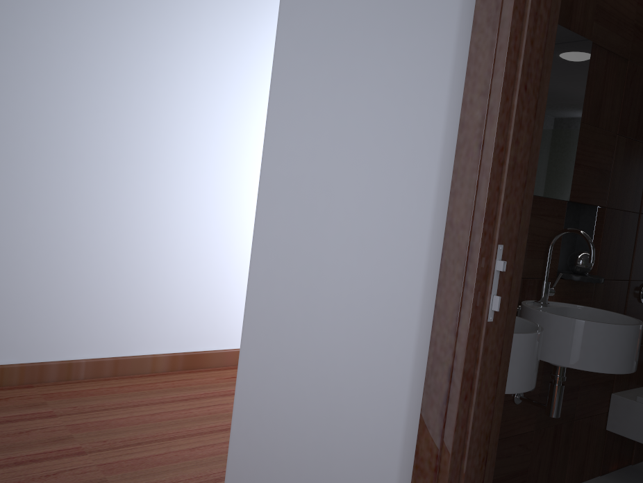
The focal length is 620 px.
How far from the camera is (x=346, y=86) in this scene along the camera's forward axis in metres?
1.44

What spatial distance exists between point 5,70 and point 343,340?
2501mm

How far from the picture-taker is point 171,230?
3655mm

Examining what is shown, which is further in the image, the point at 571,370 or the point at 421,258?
the point at 571,370

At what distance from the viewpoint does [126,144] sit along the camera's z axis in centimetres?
342

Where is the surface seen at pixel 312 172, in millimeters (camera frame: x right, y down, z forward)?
(-23, -172, 1527)

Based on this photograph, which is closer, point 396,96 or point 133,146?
point 396,96

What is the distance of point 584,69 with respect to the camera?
2.41m

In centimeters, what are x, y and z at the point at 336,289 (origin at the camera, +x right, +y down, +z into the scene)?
(3, 11, 143)

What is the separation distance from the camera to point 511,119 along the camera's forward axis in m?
1.06

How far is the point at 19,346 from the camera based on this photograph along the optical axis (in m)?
3.22

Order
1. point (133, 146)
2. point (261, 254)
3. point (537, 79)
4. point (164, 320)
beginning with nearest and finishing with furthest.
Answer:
point (537, 79), point (261, 254), point (133, 146), point (164, 320)

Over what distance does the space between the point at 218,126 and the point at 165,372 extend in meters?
1.52

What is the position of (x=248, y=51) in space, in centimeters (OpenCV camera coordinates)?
(-45, -118, 381)

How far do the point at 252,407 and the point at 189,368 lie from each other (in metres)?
2.26

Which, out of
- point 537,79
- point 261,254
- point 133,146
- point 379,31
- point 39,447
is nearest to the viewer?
point 537,79

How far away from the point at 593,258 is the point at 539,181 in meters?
0.35

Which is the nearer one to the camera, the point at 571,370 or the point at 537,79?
the point at 537,79

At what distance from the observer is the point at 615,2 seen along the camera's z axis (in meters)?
2.50

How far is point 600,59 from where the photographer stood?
8.16ft

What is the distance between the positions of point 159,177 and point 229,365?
1295 mm

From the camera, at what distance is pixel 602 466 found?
2.95 m

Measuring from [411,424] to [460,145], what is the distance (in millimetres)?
555
